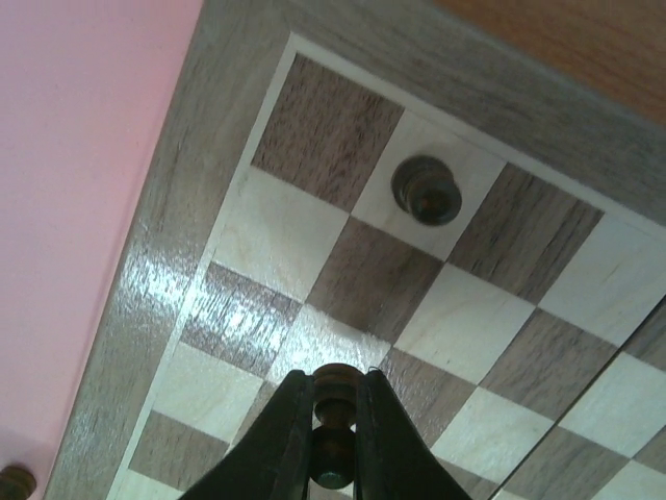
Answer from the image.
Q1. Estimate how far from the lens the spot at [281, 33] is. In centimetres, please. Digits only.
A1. 9.8

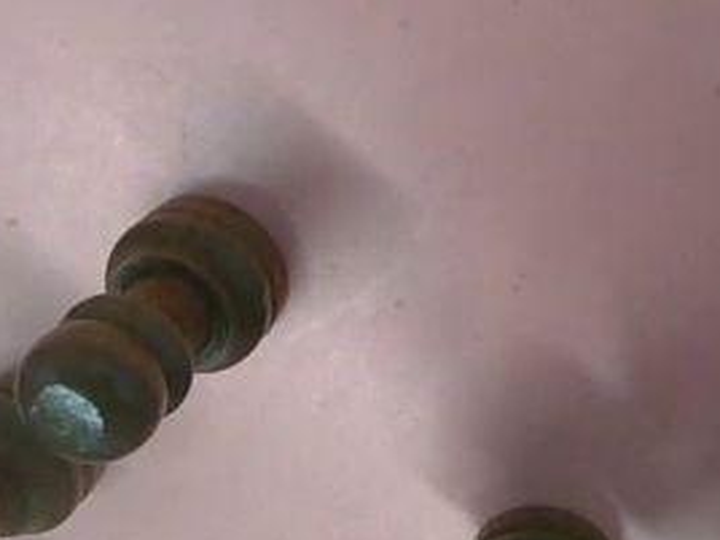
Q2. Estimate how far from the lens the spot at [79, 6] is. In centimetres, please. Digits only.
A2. 9.9

